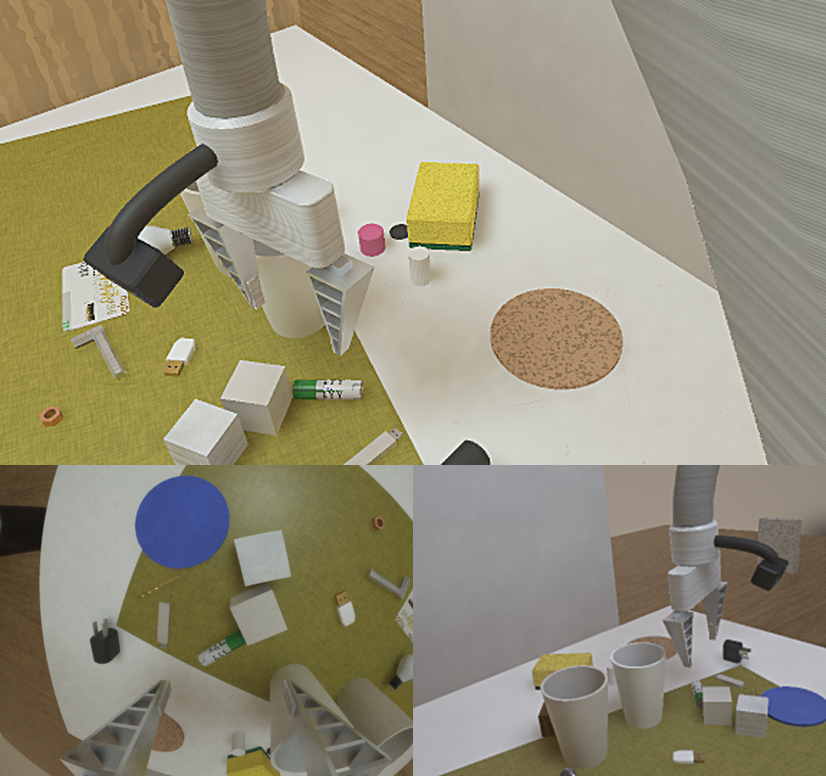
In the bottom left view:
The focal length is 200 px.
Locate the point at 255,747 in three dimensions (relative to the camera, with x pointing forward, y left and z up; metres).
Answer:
(0.246, -0.068, -0.183)

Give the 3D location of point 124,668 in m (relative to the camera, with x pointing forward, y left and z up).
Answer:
(0.229, 0.101, -0.057)

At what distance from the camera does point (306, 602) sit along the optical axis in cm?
17.4

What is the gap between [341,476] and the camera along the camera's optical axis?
0.128 m

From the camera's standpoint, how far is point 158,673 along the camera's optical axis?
224mm

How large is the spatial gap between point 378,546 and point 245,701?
0.228 meters

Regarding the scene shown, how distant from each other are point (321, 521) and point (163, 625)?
0.590 feet

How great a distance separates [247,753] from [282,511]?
0.996 ft

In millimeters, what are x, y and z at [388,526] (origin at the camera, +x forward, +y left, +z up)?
(132, -182, 102)

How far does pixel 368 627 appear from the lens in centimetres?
17.0

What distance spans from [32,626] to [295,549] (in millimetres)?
1677

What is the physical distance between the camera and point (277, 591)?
0.575ft

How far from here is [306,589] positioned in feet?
0.559

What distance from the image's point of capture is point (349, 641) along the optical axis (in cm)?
17.9

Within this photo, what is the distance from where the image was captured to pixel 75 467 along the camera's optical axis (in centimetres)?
15.6

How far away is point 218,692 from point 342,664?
0.148 meters

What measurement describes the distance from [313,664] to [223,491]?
0.635 ft

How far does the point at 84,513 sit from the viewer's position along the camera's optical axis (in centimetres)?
17.5
